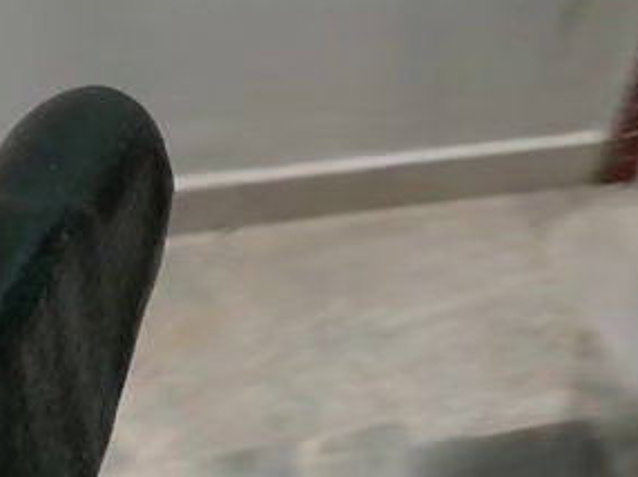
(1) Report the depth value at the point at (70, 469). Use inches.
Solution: Approx. 3.1 in.
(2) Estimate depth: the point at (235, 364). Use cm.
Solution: Approx. 96.3 cm.
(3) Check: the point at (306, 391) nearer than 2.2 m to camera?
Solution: Yes.
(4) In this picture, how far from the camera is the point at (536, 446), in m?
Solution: Approx. 0.916 m.
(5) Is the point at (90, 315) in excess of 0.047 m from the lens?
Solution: Yes.
